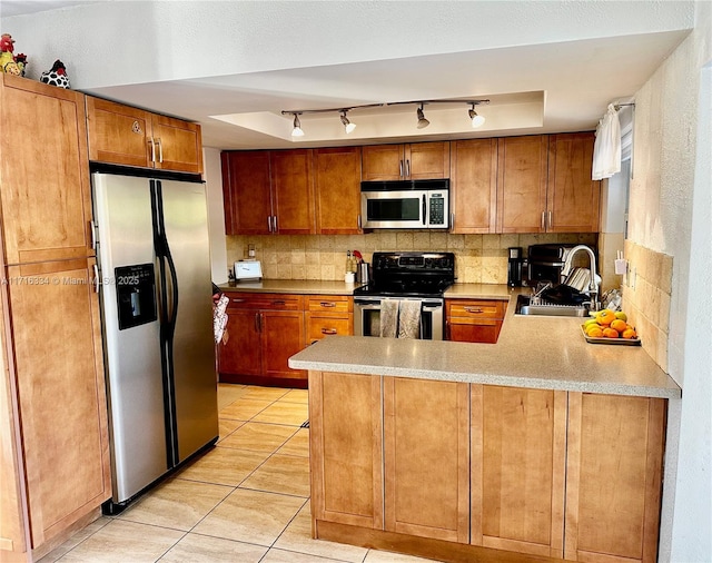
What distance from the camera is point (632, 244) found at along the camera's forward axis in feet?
9.29

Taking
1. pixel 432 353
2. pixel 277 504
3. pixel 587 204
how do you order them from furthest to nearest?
pixel 587 204
pixel 277 504
pixel 432 353

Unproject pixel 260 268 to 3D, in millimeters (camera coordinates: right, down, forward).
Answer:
(-963, -129, 5508)

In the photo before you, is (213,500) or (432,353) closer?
(432,353)

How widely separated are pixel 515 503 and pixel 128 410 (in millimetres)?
1974

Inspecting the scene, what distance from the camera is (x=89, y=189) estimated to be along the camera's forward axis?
264 cm

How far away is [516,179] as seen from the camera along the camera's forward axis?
4.43m

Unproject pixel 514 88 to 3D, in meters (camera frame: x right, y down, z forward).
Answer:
(0.76, -0.93, 2.62)

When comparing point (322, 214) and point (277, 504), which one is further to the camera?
point (322, 214)

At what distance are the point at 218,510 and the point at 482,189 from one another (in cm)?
313

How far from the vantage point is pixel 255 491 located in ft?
10.2

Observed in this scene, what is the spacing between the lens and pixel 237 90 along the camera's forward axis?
260cm

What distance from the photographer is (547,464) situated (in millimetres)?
2221

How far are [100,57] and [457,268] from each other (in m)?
3.42

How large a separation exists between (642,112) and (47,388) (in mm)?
3082

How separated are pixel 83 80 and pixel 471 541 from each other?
2738 mm

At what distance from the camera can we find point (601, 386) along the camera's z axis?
209cm

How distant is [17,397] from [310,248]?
3.36 m

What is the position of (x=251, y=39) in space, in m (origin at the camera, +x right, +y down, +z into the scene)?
(-0.43, -1.01, 2.28)

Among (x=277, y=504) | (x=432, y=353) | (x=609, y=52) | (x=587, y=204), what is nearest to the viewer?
(x=609, y=52)

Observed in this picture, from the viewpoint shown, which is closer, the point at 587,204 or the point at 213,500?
the point at 213,500

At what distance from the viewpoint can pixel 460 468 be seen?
2332 mm

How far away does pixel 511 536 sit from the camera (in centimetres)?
230
